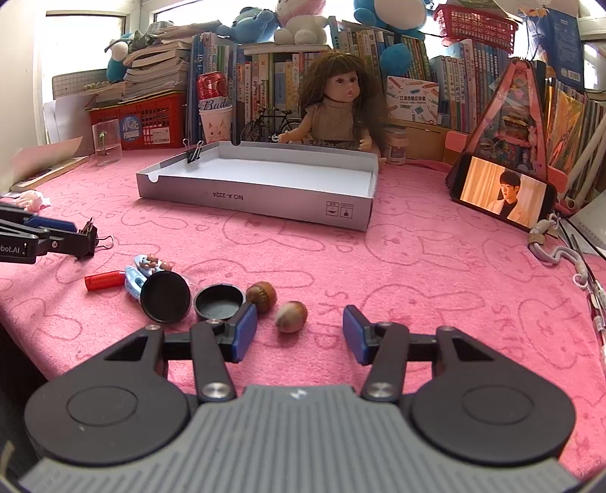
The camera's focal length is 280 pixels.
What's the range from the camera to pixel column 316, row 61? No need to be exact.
About 46 cm.
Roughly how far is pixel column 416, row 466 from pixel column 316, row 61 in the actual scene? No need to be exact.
About 57 cm.
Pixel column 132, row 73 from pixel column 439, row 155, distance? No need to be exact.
About 81 cm.
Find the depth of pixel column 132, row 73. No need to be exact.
About 57 cm.
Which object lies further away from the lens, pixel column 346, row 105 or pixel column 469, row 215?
Pixel column 346, row 105.
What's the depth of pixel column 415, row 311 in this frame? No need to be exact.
About 18 cm.
